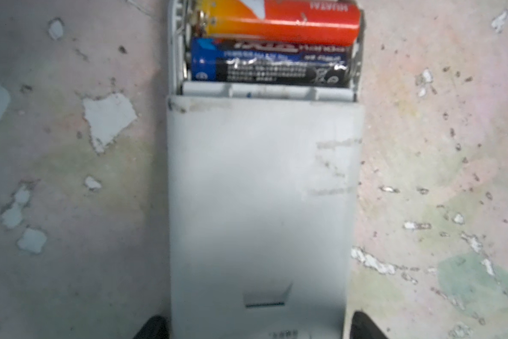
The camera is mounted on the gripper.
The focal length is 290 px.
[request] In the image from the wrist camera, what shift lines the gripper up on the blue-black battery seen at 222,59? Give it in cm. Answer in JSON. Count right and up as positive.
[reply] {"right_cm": -0.8, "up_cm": 7.6}
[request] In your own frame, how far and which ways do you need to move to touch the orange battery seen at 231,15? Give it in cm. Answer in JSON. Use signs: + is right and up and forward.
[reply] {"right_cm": -0.5, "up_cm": 8.6, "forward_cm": 1.7}
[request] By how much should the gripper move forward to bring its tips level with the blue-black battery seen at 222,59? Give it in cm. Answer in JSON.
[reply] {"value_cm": 1.6}
